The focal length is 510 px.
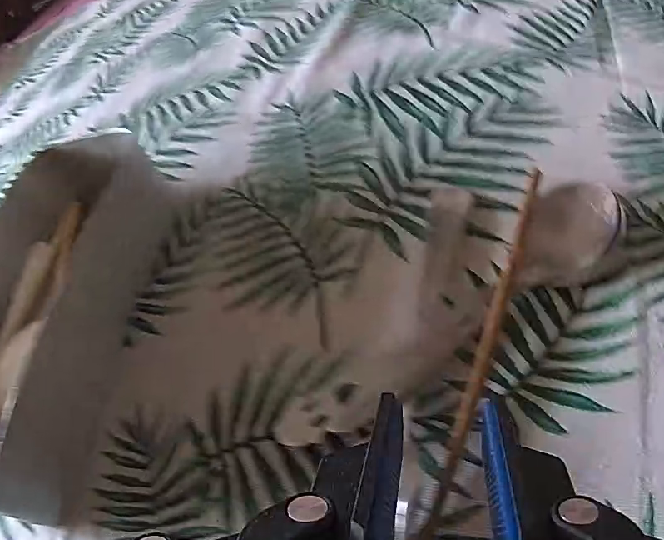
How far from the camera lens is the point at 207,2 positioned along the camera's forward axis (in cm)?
49.2

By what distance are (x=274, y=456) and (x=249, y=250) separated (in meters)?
0.106

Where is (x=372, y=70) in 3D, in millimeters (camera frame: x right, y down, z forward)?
(22, -128, 312)

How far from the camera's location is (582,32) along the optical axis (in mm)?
276

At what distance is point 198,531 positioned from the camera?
0.186m

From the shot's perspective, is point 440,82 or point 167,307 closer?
point 167,307

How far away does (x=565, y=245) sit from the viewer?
0.189m

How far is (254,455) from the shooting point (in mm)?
196

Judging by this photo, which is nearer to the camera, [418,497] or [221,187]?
[418,497]

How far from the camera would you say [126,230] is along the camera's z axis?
25.3 centimetres

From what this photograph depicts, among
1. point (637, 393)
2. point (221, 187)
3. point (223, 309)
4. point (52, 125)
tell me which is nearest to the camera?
point (637, 393)

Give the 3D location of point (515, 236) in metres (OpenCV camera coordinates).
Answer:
(0.076, -0.014, 0.205)

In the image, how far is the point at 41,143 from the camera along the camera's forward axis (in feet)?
1.459

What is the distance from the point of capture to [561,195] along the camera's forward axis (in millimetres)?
199

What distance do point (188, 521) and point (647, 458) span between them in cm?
17.9

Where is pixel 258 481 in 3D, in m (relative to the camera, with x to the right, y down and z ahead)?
(-0.032, 0.082, 0.190)

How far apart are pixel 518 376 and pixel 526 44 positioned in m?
0.217

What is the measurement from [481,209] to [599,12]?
0.196 meters

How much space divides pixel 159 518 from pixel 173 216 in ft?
0.543

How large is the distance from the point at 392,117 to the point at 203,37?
0.257m

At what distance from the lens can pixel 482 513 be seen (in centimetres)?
15.5

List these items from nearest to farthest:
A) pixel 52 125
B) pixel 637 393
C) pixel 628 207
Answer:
pixel 637 393, pixel 628 207, pixel 52 125

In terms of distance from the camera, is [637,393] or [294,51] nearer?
[637,393]
